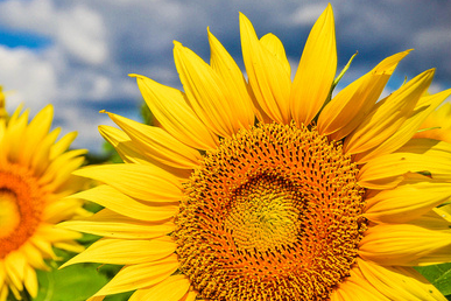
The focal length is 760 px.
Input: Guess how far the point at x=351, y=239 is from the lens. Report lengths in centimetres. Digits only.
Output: 48.2
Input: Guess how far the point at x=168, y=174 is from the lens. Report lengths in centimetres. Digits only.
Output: 54.2
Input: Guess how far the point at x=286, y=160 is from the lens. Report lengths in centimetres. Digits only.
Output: 51.4
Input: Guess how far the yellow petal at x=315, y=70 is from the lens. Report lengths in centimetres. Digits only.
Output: 48.7
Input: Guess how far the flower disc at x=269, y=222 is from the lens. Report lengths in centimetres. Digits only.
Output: 52.1
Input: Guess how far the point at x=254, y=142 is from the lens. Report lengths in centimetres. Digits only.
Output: 52.4
